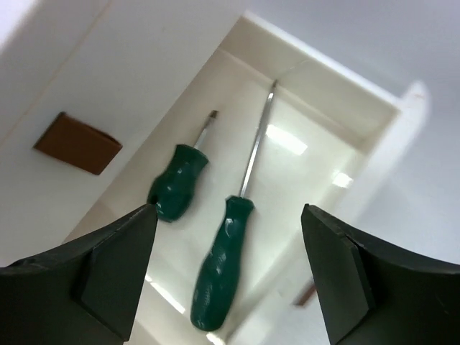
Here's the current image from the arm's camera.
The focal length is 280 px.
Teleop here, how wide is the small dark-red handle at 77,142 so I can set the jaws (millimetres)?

About 22 mm

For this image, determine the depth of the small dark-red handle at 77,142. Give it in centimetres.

About 13.8 cm

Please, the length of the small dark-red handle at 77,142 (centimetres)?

About 3.6 cm

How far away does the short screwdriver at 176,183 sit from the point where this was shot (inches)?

About 8.7 in

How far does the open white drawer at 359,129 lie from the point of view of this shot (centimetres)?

About 21.2 cm

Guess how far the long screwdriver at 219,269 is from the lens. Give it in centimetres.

About 20.1 cm

